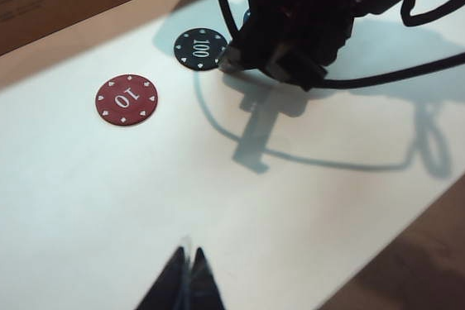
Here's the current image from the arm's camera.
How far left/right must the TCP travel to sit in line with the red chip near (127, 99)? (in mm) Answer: Left 54 millimetres.
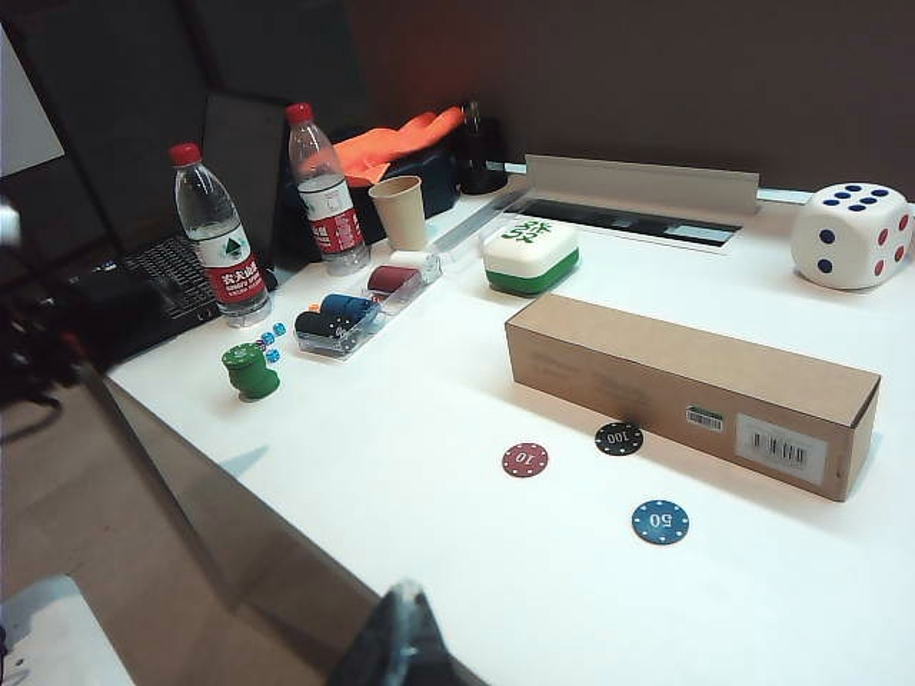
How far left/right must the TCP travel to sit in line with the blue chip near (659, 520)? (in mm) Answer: Right 140 millimetres.
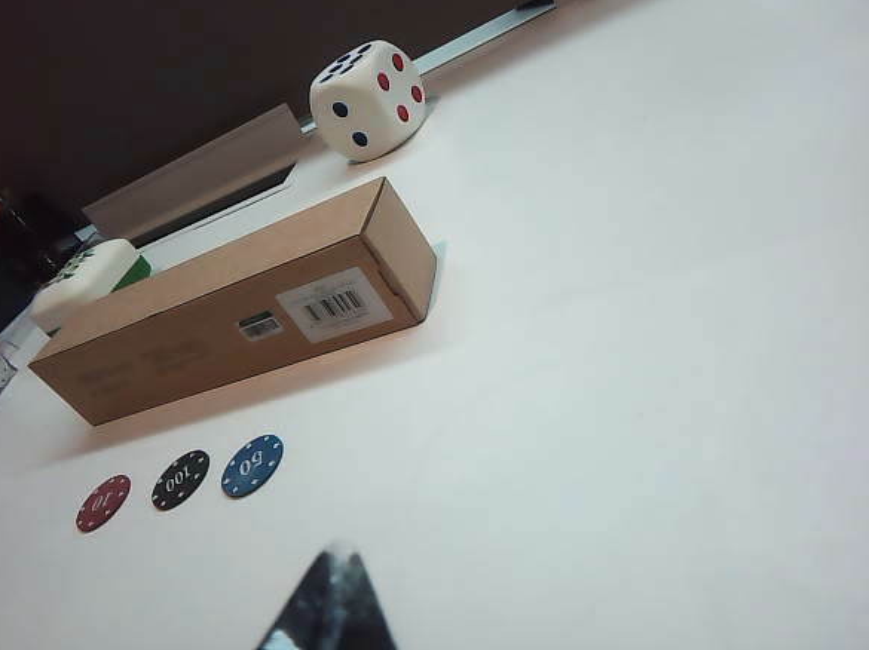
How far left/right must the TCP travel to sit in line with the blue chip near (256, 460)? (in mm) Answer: Left 74 millimetres.
